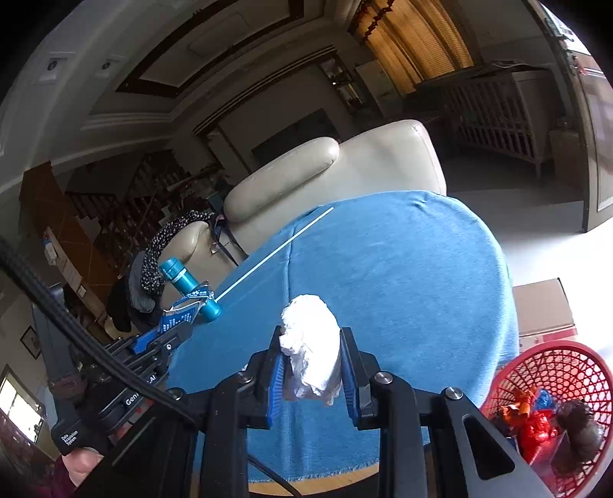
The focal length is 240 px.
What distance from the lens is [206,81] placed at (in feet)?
9.04

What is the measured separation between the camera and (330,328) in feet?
0.35

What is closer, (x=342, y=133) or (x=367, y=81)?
(x=367, y=81)

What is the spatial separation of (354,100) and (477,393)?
4.45m

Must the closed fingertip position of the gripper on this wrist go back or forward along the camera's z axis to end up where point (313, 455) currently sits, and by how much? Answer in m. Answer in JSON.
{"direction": "forward", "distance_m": 0.088}

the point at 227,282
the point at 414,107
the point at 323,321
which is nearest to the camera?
the point at 323,321

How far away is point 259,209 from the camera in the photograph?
886 millimetres

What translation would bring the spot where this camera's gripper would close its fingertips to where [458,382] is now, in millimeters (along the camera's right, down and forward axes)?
(161, 88, 71)

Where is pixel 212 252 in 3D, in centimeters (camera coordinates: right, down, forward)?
(-44.3, -7.8, 99.9)

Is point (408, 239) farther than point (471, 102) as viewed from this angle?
No

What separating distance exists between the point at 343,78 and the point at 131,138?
3734 millimetres

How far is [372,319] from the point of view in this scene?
34.7 cm

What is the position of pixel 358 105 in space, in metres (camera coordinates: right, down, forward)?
(0.849, -2.908, 3.359)

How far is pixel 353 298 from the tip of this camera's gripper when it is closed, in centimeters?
29.0

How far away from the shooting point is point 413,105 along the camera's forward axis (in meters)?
2.70

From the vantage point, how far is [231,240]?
971mm

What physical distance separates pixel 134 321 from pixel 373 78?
176.92 inches

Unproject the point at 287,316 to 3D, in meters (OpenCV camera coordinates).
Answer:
(-0.011, 0.022, 0.110)

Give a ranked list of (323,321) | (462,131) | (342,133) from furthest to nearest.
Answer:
(342,133) > (462,131) > (323,321)

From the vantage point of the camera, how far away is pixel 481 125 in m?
1.29

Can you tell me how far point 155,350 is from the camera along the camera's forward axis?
127 millimetres

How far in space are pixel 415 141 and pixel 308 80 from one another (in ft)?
12.19

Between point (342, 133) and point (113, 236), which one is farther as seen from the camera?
point (342, 133)

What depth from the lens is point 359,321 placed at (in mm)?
360

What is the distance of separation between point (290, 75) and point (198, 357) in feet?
14.41

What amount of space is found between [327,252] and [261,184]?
1.410ft

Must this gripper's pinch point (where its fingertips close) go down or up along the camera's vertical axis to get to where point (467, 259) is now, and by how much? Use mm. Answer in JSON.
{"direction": "up", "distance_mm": 53}
